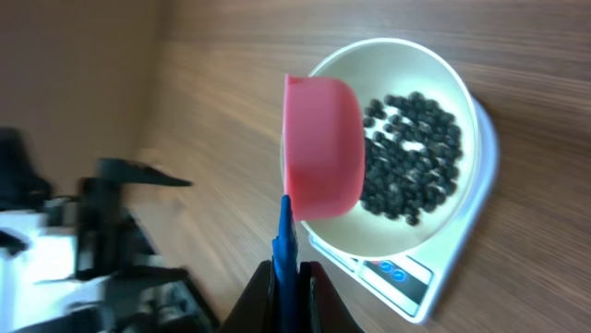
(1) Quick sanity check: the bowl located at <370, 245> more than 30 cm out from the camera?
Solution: No
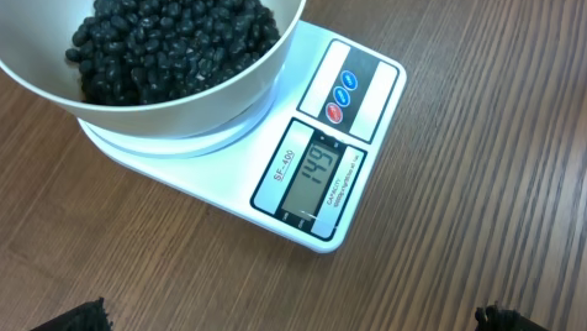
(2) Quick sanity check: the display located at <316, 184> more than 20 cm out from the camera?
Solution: Yes
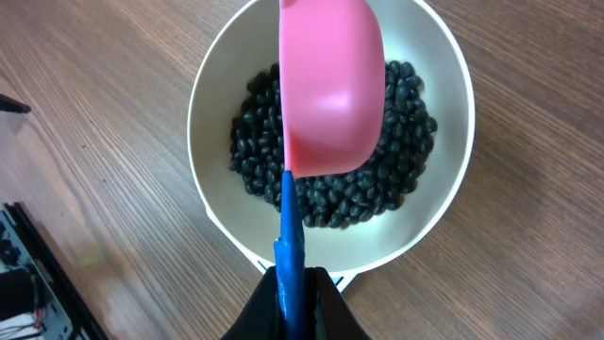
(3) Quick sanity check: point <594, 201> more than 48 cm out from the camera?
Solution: No
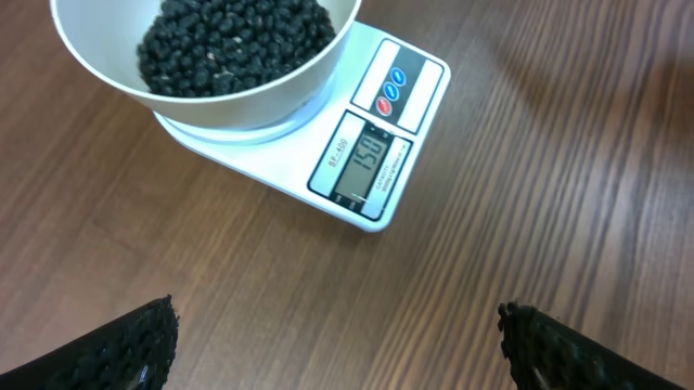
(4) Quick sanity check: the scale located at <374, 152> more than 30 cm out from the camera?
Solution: No
